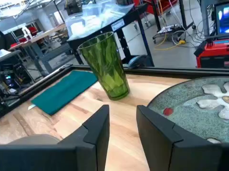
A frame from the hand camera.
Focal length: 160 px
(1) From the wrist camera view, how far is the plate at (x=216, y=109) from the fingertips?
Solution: Roughly 0.22m.
